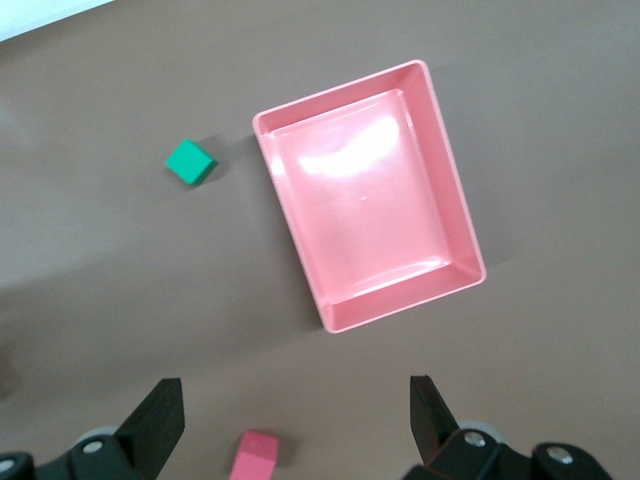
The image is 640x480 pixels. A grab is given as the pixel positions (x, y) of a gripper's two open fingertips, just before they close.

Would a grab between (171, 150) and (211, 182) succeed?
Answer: Yes

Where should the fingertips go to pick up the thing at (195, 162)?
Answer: [[189, 186], [199, 139]]

